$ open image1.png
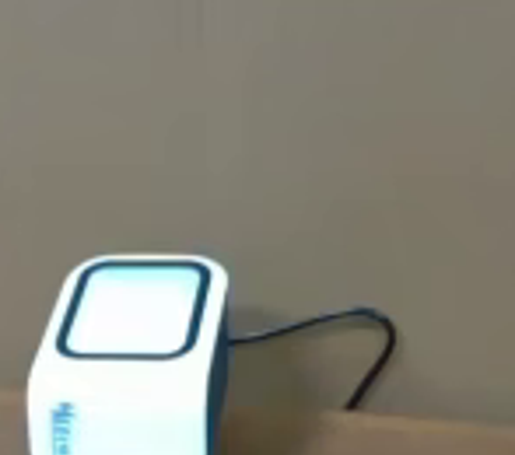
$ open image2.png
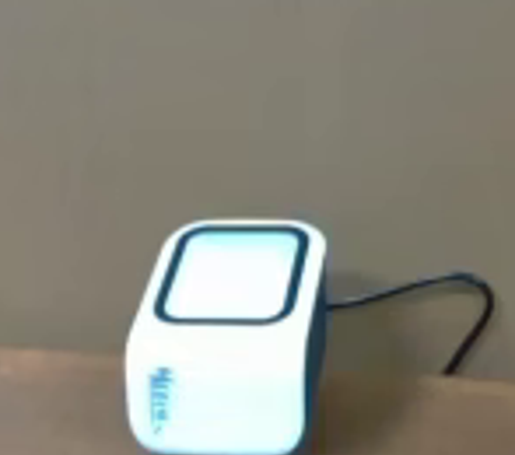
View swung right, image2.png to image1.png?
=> yes
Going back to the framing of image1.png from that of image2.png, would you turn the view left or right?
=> right
